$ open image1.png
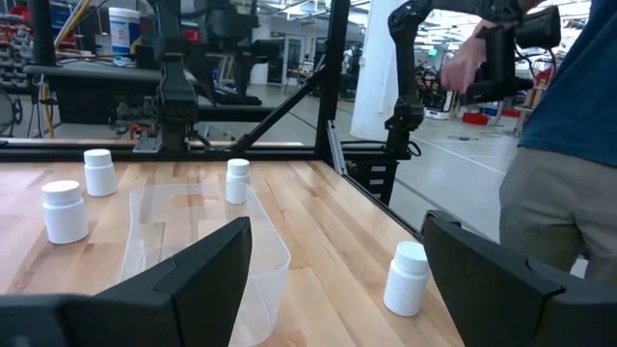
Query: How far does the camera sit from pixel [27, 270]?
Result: 281 mm
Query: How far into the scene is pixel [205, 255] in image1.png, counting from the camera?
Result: 75 mm
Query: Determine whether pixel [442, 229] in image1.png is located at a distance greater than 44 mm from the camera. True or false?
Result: true
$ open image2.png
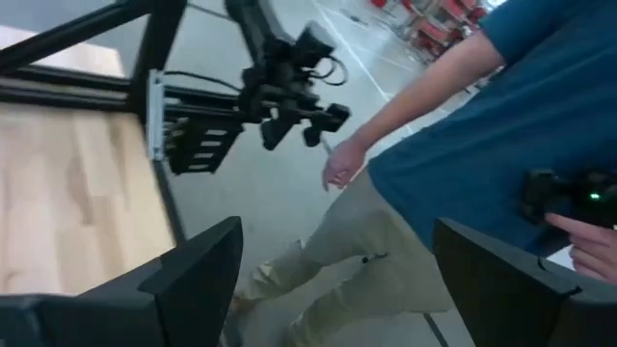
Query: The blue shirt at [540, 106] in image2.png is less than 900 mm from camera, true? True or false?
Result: true
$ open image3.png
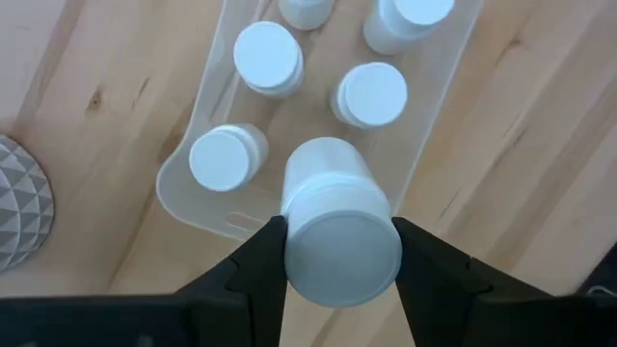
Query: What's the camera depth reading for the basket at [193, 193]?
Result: 261 mm
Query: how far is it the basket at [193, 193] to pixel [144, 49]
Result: 119 mm
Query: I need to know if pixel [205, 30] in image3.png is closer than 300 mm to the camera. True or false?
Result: true
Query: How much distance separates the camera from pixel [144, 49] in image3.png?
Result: 240 mm
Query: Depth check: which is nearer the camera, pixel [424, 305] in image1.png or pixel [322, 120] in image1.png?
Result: pixel [424, 305] in image1.png
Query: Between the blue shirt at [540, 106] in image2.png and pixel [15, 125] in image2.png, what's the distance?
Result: 745 mm
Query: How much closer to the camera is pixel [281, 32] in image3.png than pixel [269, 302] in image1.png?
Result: 89 mm
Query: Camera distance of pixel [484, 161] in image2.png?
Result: 484 mm
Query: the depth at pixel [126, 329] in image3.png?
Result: 36 mm
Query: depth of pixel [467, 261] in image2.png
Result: 86 mm
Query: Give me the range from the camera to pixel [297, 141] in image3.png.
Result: 256 mm
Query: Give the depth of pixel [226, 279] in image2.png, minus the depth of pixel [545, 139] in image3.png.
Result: -172 mm
